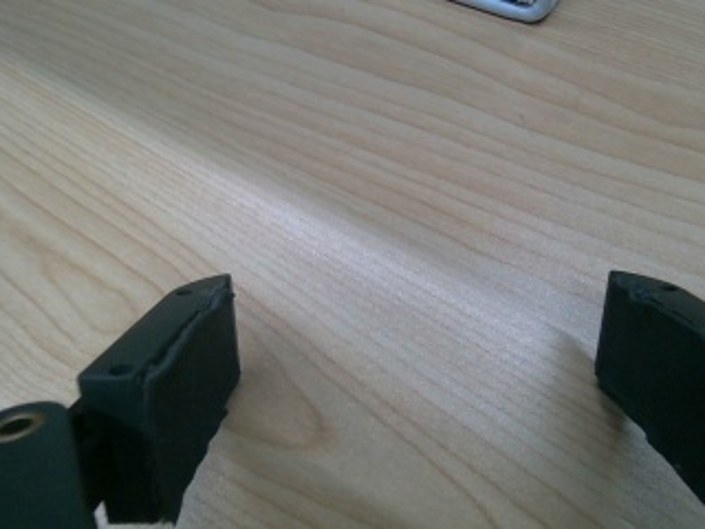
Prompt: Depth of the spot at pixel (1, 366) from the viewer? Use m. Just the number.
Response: 0.11

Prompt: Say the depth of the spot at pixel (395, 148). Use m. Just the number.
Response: 0.14

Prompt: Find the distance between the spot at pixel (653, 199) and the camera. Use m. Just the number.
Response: 0.12

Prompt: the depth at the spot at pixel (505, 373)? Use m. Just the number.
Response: 0.11

